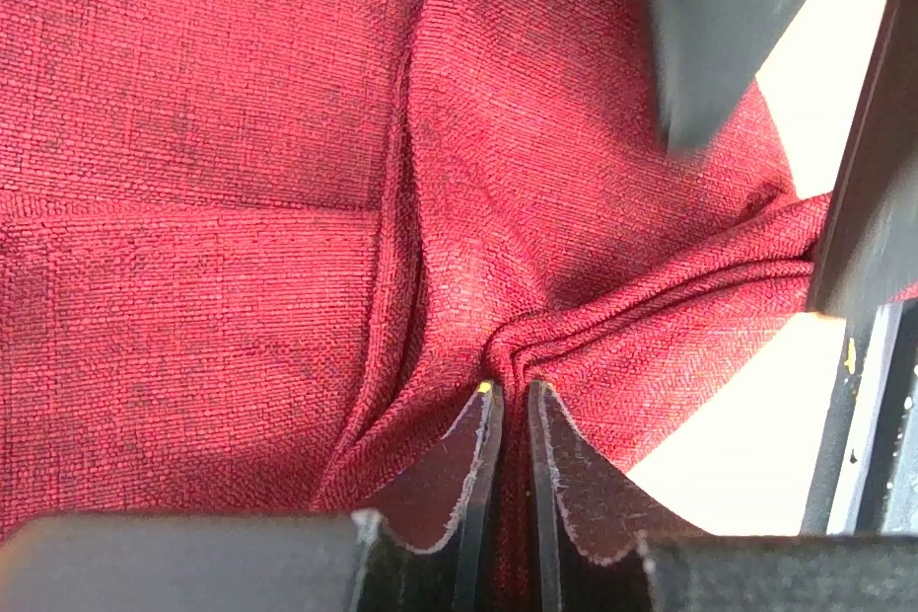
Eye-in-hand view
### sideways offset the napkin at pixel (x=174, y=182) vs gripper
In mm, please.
left by 67 millimetres

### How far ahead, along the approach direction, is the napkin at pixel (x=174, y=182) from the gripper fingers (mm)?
19 millimetres

